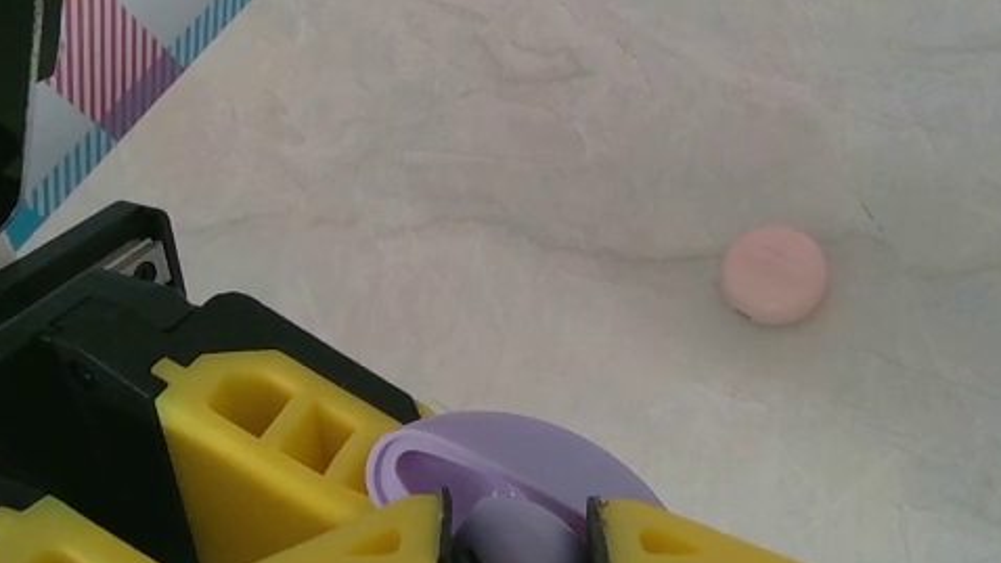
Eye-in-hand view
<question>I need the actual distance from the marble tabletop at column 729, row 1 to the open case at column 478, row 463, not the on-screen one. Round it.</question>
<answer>I get 46 cm.</answer>
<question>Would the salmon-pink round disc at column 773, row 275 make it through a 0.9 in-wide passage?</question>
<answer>No</answer>
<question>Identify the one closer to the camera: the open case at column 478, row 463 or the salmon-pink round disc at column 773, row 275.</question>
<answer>Should be the open case.</answer>
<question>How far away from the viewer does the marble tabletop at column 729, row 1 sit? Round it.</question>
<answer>Maybe 51 cm.</answer>
